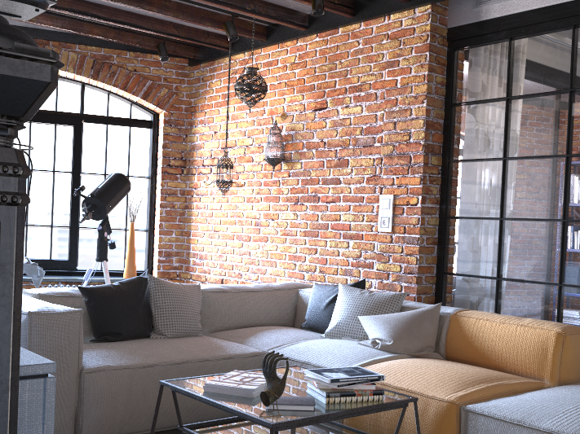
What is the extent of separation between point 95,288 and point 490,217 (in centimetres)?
245

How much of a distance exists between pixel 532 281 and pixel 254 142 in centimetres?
277

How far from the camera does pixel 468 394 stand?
125 inches

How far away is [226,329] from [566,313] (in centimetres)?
211

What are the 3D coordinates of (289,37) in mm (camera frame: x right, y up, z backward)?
(-6, 1430, -5806)

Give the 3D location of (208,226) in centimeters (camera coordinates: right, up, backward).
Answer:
(-75, -9, -668)

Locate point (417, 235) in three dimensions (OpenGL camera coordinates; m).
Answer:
(0.84, -0.12, -4.76)

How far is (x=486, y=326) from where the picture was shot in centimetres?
390

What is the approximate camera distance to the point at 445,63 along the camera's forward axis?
487cm

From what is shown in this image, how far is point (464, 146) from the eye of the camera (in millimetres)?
4748

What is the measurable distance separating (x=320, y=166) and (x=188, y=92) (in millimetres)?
2104

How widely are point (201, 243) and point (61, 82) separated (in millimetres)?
38958

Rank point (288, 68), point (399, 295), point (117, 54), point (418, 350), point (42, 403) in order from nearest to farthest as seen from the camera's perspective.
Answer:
point (42, 403) < point (418, 350) < point (399, 295) < point (288, 68) < point (117, 54)

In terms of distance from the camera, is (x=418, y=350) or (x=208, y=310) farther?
(x=208, y=310)

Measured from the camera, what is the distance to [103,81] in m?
6.69

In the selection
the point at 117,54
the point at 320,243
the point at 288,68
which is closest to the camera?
the point at 320,243

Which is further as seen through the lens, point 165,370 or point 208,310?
point 208,310

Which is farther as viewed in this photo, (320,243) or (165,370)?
(320,243)

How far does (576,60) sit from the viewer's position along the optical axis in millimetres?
4173

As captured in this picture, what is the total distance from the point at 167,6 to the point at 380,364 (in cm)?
321

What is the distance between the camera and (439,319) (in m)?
4.14

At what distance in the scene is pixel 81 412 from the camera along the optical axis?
134 inches

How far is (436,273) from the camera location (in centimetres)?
486
